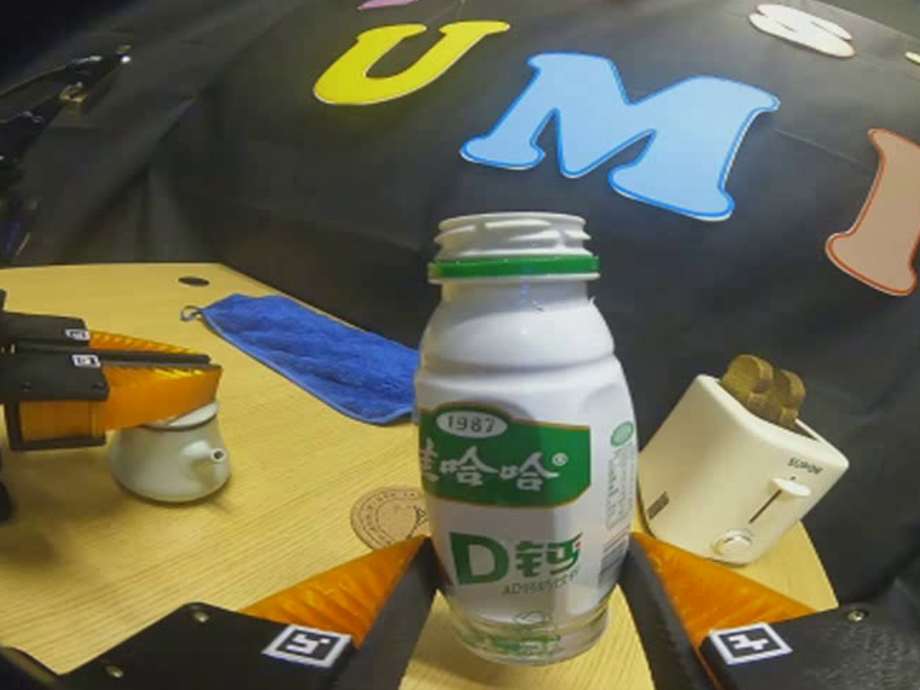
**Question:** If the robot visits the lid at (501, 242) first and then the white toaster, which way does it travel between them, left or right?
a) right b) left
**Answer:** a

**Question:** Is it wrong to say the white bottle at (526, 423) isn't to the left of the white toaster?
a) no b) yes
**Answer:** b

